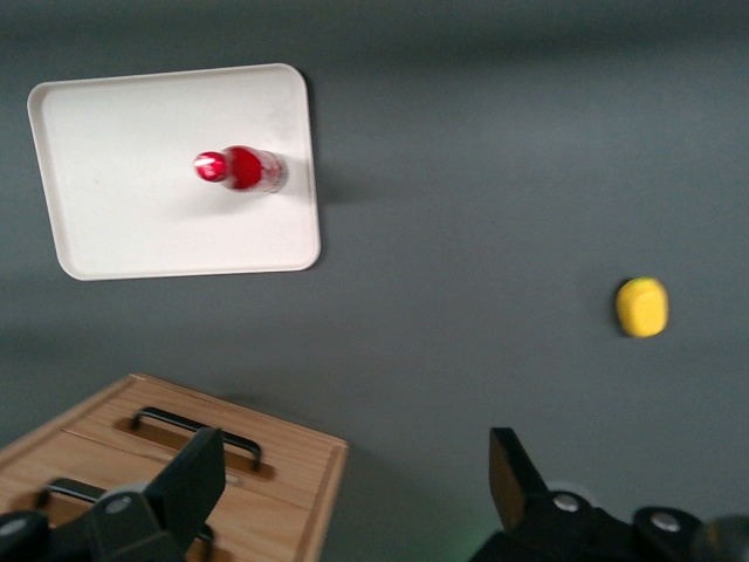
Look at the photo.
Q: narrower than 13 centimetres, the cream-white tray?
A: no
Q: distance between the wooden two-drawer cabinet near column 273, row 509 and the coke bottle near column 240, row 169? Round it.
A: approx 37 centimetres
Q: Which lies at the greater depth: the cream-white tray or the wooden two-drawer cabinet?
A: The more distant is the cream-white tray.
